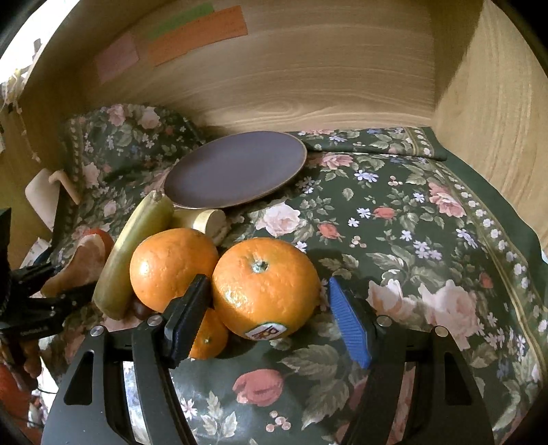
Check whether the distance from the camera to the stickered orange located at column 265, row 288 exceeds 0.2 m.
no
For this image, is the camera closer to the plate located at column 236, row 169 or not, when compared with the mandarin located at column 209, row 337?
no
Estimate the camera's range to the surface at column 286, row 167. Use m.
~0.240 m
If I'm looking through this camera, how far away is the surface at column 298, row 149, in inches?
~10.0 in
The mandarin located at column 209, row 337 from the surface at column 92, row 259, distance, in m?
~0.127 m
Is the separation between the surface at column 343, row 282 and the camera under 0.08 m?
no
